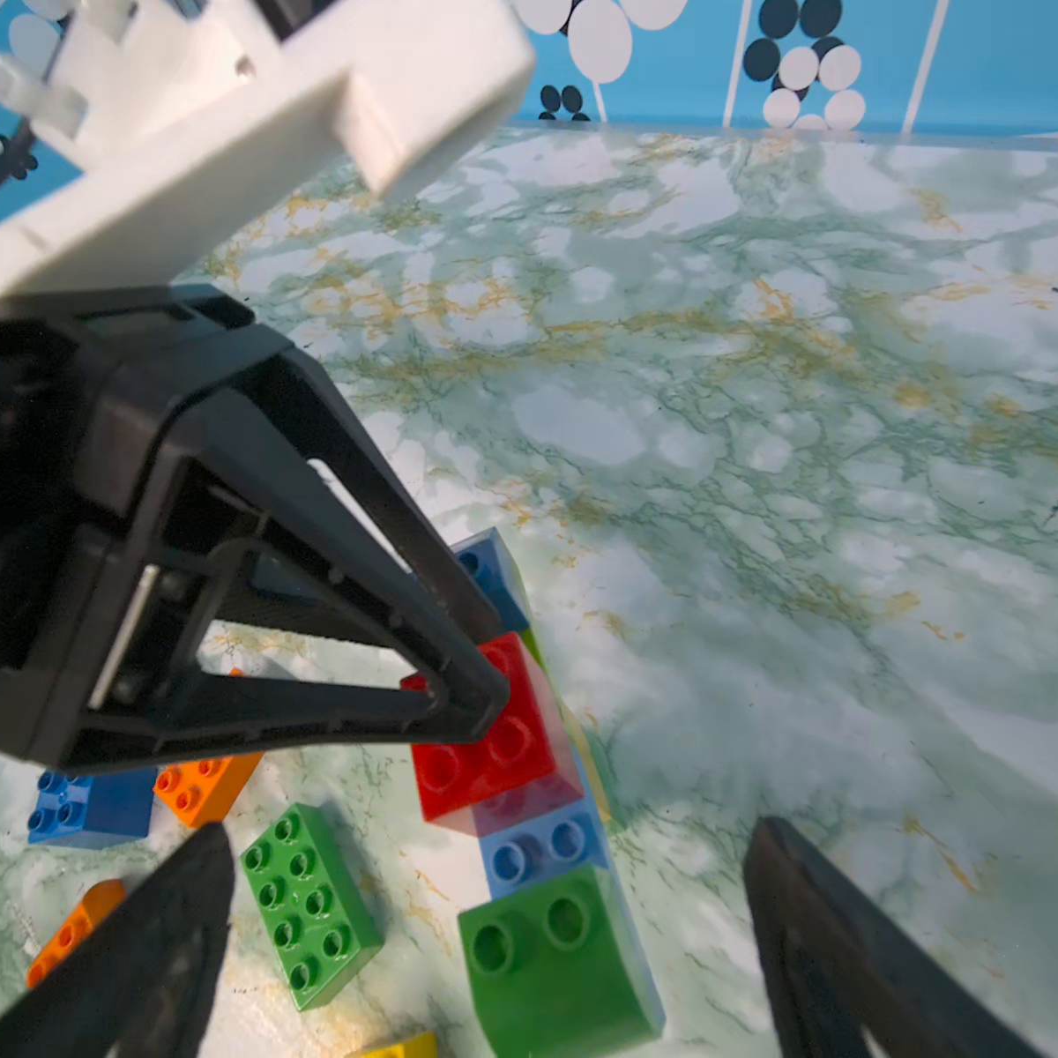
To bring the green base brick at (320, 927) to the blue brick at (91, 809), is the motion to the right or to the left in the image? left
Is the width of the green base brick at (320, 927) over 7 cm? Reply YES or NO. NO.
